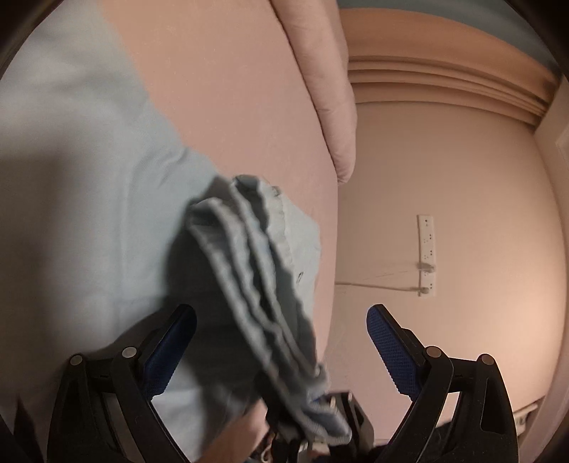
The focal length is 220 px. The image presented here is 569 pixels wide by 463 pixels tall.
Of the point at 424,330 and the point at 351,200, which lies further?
the point at 351,200

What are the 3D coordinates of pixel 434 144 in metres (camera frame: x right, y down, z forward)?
(0.801, -0.517, 0.874)

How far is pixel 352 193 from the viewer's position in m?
1.019

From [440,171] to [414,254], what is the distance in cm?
45.7

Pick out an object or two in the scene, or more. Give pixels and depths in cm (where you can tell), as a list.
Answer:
- bed [248,106]
- power strip [426,255]: 81.9 cm

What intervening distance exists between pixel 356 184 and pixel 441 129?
24.94 inches

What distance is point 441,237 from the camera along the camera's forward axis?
0.800 metres

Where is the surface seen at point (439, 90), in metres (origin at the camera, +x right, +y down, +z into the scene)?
(0.885, -0.855, 0.771)

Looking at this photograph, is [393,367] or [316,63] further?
[316,63]

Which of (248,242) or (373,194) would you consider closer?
(248,242)

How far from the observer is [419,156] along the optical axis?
905mm

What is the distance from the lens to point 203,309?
11.2cm

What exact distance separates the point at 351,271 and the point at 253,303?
91.2 cm

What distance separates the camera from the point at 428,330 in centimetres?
73.8

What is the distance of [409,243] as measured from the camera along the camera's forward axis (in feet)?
2.828

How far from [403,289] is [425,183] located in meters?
0.520

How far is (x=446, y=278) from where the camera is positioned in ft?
2.479

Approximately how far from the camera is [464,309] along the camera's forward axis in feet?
2.236
